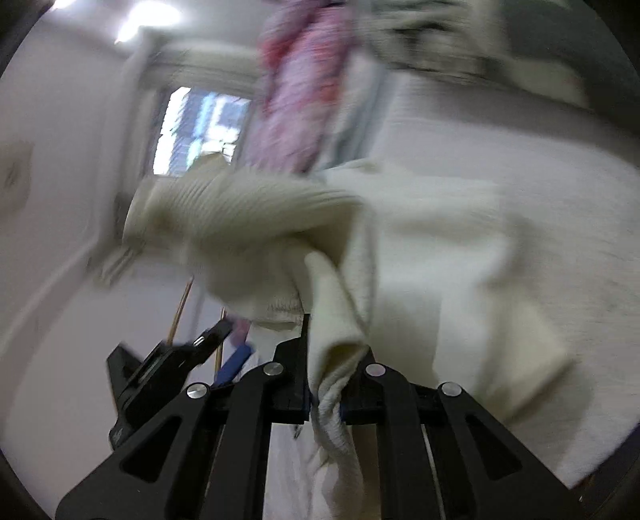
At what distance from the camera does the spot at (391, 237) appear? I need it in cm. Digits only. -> 16.3
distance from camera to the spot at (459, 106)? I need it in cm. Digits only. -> 16.7
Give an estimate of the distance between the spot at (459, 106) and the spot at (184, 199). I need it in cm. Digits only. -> 23.5
